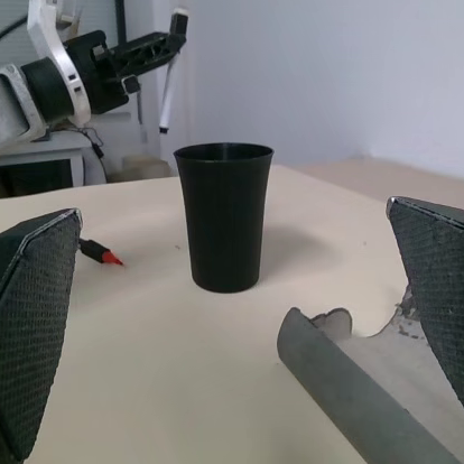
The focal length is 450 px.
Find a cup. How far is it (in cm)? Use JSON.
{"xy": [224, 253], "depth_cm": 36.1}
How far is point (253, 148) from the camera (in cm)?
39.4
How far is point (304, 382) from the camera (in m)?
0.257
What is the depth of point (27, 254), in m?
0.072
